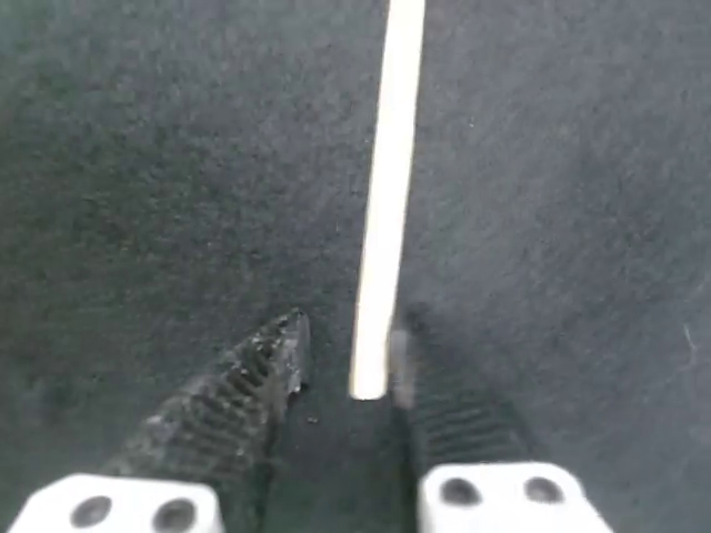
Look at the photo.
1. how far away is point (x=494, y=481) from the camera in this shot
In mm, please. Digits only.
78
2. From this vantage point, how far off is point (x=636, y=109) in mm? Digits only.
137
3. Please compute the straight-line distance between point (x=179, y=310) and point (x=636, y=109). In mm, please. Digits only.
132
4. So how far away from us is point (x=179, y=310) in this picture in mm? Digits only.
127
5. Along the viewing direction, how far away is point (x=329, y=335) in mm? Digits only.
132
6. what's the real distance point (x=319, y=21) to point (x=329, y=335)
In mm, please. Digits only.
78
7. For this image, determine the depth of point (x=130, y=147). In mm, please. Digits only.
121
